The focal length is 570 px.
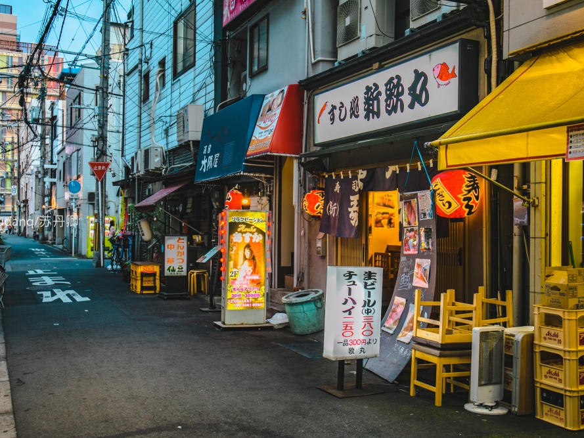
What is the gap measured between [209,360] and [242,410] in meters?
2.51

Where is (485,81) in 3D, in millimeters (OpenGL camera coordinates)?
(2878, 2049, -8443)

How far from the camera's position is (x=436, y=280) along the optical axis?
9125mm

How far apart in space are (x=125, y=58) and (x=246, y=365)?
77.3 ft

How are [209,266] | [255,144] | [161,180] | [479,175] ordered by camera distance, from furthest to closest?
[161,180], [209,266], [255,144], [479,175]

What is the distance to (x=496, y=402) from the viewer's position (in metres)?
6.60

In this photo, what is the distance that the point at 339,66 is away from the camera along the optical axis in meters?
11.6

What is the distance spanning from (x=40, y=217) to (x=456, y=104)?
5901cm

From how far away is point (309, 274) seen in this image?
516 inches

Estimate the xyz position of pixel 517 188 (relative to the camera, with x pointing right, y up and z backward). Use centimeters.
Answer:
(301, 40, -760)

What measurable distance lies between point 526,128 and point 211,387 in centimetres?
497

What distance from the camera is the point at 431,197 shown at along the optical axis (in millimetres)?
8278

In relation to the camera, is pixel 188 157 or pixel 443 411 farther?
pixel 188 157

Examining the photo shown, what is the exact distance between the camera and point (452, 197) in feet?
26.7

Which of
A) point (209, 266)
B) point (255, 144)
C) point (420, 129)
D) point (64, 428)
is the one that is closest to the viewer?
point (64, 428)

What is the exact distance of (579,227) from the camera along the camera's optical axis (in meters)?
7.27

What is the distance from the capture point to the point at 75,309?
1397 centimetres

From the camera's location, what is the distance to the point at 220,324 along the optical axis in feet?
38.2

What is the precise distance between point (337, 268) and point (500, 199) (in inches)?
108

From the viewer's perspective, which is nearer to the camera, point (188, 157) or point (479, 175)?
point (479, 175)

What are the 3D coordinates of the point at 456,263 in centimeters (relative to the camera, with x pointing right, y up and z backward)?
(262, -71, -903)

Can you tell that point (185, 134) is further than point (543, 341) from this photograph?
Yes

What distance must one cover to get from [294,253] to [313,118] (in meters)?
3.18
